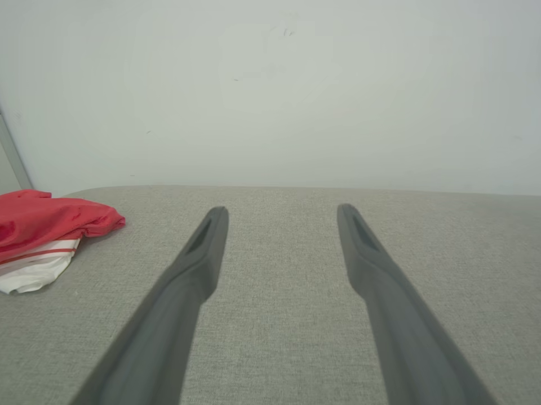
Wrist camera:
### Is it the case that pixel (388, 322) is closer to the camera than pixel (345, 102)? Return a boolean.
True

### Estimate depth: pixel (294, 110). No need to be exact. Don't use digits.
Twenty-three inches.

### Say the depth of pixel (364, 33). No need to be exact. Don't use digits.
Twenty inches.

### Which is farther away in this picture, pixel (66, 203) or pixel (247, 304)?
Pixel (66, 203).

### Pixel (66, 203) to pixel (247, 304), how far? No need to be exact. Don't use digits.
Nine inches.

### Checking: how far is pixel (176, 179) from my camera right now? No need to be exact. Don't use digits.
Twenty-seven inches.

